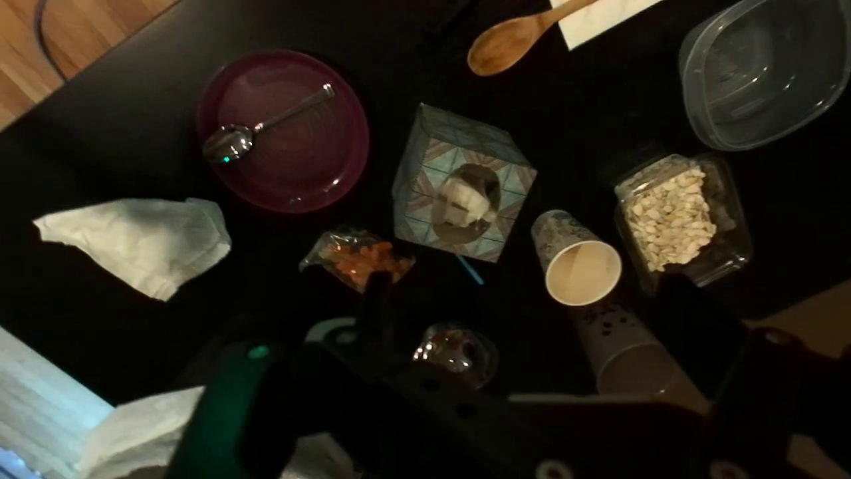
Hit the white paper cup @ (580, 260) from its left side, as seen in the image: would it move toward the picture's middle?

no

Pushing the white tissue @ (157, 240) over toward the white paper cup @ (580, 260): right or left, camera view?

right

Does the white tissue @ (157, 240) fall inside the left half of the frame?

yes

